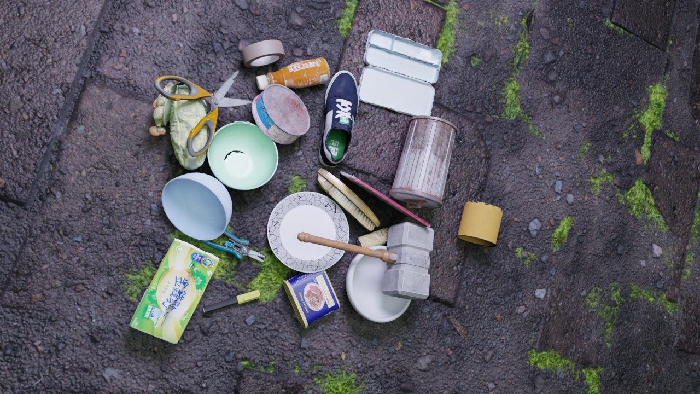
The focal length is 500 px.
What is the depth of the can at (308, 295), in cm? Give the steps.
Edges: (301, 273), (321, 317)
Real size ≈ 11.0 cm
Size in pixels = √((321 − 301)² + (317 − 273)²) = 48 px
Distance from the camera = focal length × real size / size in pixels = 500 × 11.0 / 48 = 114.6 cm
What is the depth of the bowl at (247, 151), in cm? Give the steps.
Edges: (207, 155), (278, 155)
Real size ≈ 15.6 cm
Size in pixels = 278 − 207 = 71 px
Distance from the camera = focal length × real size / size in pixels = 500 × 15.6 / 71 = 109.9 cm
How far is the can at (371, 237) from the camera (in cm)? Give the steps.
Edges: (358, 243), (388, 234)
Real size ≈ 7.5 cm
Size in pixels = √((388 − 358)² + (243 − 234)²) = 31 px
Distance from the camera = focal length × real size / size in pixels = 500 × 7.5 / 31 = 121.0 cm
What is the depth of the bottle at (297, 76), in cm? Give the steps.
Edges: (256, 83), (329, 69)
Real size ≈ 17.1 cm
Size in pixels = √((329 − 256)² + (83 − 69)²) = 74 px
Distance from the camera = focal length × real size / size in pixels = 500 × 17.1 / 74 = 115.5 cm
